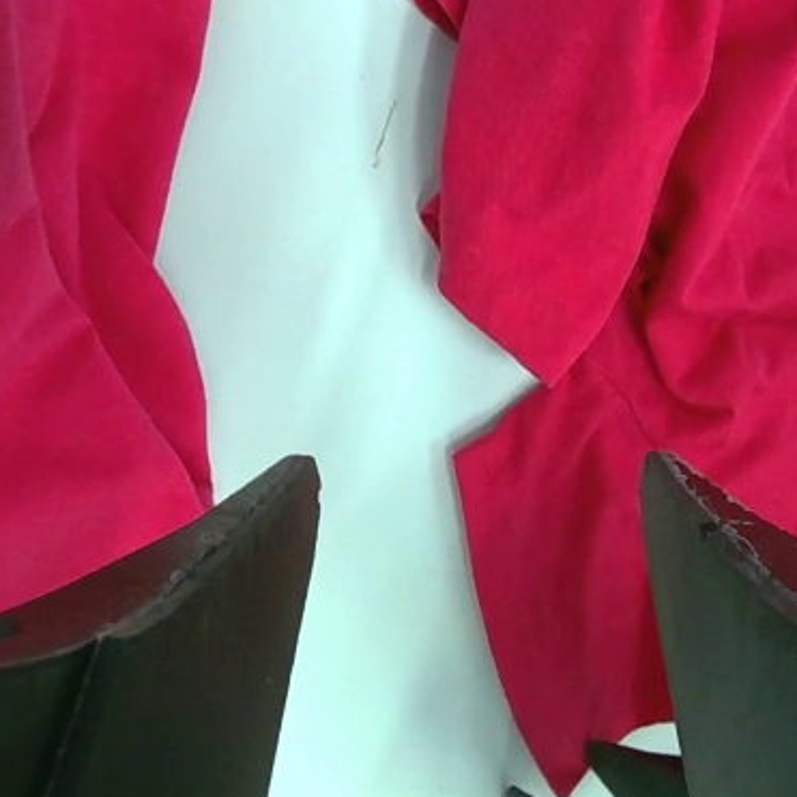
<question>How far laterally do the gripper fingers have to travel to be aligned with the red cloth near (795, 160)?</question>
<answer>Seen from the wrist camera, the red cloth near (795, 160) is offset from the fingertips by 0.147 m to the right.</answer>
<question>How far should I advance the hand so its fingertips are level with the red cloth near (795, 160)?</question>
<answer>Along where the gripper points, the separation between its tips and the red cloth near (795, 160) is 0.242 m.</answer>
